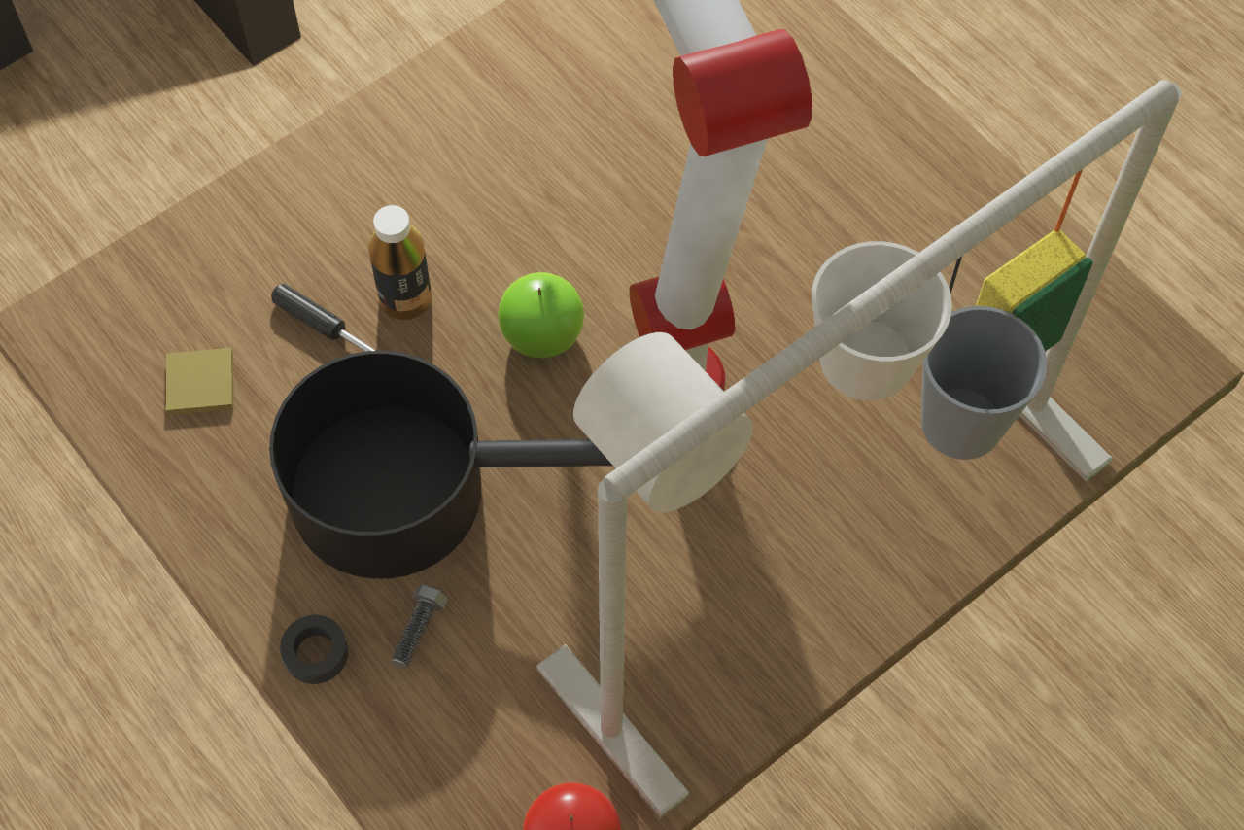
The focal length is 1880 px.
### how much farther is the pot at pixel (391, 463) compared to the cup at pixel (979, 376)
Report lengths in m. Digits only.
0.27

### In terms of distance from the camera, does the spot at pixel (683, 579) exceed the spot at pixel (1087, 10)?
nope

### Is the screwdriver at pixel (313, 315) more distant from the camera than 1.2 m?
yep

### Does the spot at pixel (711, 358) appear deeper in the image than the spot at pixel (730, 459)?
yep

